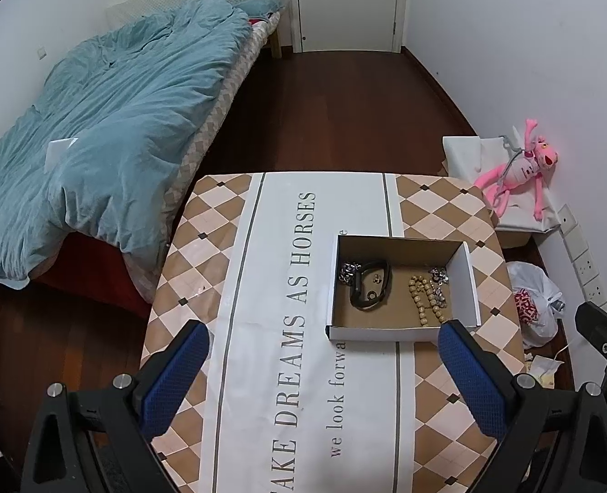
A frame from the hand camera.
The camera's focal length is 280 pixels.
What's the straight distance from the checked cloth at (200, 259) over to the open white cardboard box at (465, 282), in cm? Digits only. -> 39.4
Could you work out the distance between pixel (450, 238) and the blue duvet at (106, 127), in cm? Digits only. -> 66.9
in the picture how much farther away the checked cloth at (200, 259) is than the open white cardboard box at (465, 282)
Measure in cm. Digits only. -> 11.7
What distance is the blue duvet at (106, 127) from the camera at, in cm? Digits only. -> 41.2
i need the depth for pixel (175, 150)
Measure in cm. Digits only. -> 52.5
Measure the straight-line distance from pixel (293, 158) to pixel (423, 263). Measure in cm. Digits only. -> 95.2
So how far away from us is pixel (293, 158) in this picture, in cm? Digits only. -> 120.9
